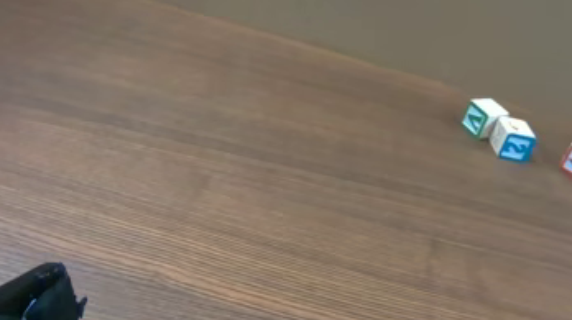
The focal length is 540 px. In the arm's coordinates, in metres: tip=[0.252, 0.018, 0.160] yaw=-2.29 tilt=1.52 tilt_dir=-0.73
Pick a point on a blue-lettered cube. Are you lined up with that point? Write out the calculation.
Blue-lettered cube: at (512, 140)
Spot straight below the gripper: below the picture
Gap right in the picture ≈ 0.213 m
Gap up in the picture ≈ 0.361 m
Picture right, in the arm's axes = (cos(yaw), sin(yaw)) = (cos(-2.29), sin(-2.29)) = (-0.659, -0.752)
Picture up, in the arm's axes = (-sin(yaw), cos(yaw)) = (0.752, -0.659)
Move = gap right · picture right + gap up · picture up = 0.213 · (-0.659, -0.752) + 0.361 · (0.752, -0.659) = (0.131, -0.398) m
New position = tip + move = (0.252, 0.018) + (0.131, -0.398) = (0.383, -0.380) m
Length of the move = √(0.131² + (-0.398)²) = 0.419 m
Lined up (within 0.02 m)? 0.419 ≥ 0.02, so no
